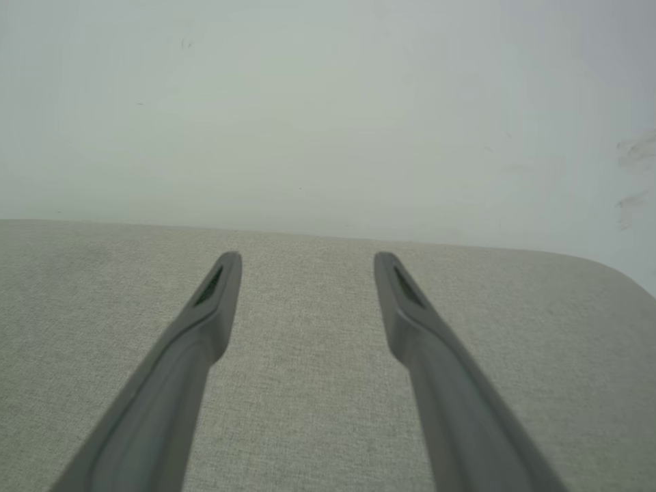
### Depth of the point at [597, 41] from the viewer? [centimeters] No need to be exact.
around 48 centimeters

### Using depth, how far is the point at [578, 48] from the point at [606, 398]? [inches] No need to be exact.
around 19 inches

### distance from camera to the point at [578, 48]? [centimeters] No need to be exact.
around 48 centimeters

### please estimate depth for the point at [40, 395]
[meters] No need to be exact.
around 0.24 meters

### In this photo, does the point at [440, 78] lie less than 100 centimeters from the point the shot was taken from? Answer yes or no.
yes

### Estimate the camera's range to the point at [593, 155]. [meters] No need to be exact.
around 0.55 meters

